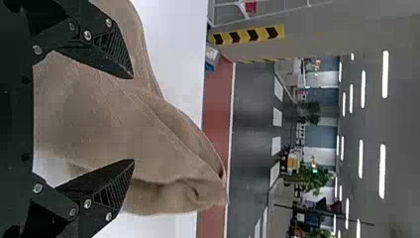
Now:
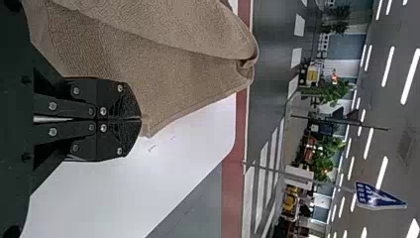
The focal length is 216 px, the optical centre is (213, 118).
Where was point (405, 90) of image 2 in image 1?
[381, 183]
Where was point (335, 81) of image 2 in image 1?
[315, 169]
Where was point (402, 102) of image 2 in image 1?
[381, 196]
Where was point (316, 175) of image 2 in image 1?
out of view
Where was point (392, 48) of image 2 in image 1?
[361, 141]
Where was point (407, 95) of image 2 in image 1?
[384, 189]
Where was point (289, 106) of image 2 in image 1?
[272, 195]
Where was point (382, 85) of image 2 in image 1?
[360, 176]
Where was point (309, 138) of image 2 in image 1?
[296, 229]
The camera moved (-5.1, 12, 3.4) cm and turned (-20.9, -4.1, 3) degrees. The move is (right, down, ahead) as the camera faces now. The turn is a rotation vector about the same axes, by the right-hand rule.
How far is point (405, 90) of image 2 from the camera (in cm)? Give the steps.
In image 1: (381, 183)
Lens distortion: small
With the camera's turn undone = (381, 183) rotated by (20.9, 4.1, -3) degrees = (402, 94)
Disparity in y = 94 - 90 = 4 px, too small to triangulate
Depth ≈ 500.1 cm
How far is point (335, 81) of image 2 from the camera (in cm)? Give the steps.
In image 1: (315, 169)
Lens distortion: small
With the camera's turn undone = (315, 169) rotated by (20.9, 4.1, -3) degrees = (334, 84)
Disparity in y = 84 - 81 = 3 px, too small to triangulate
Depth ≈ 830.2 cm
